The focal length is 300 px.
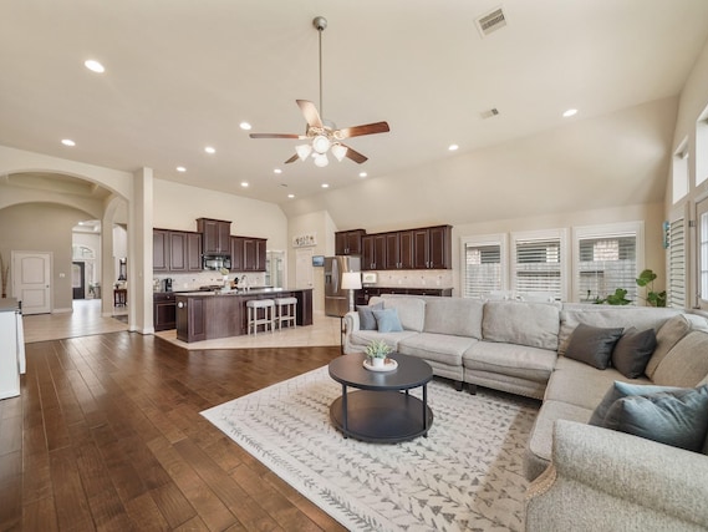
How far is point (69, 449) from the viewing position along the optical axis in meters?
2.11

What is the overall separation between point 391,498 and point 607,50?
4.29 meters

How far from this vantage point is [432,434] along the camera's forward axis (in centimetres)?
244

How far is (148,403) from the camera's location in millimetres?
2861

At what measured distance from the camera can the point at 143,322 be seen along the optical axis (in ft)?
19.9

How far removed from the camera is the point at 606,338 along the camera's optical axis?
110 inches

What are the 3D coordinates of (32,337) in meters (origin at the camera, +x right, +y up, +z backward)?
(-6.33, -1.39, -5.56)

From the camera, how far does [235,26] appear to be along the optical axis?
8.33 feet

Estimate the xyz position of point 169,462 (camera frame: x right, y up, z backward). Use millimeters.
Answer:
(-1269, -1346, -1994)

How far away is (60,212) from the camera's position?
8960 millimetres

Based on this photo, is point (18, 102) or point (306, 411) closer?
point (306, 411)

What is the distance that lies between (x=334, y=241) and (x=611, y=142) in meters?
6.34

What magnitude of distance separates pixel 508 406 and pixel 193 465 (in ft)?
8.86

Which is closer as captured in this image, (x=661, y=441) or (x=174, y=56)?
(x=661, y=441)

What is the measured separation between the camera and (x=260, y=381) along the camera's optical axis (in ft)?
11.4

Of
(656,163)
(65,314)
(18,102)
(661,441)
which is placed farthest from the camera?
(65,314)

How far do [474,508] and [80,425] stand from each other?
3.07 meters

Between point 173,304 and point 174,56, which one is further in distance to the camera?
point 173,304

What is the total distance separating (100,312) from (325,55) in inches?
403

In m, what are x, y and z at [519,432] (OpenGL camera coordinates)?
(1.30, -1.32, -2.48)

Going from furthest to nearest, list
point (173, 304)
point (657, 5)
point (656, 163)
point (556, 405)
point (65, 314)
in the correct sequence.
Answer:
point (65, 314), point (173, 304), point (656, 163), point (657, 5), point (556, 405)

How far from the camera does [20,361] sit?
3396 mm

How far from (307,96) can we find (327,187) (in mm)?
4189
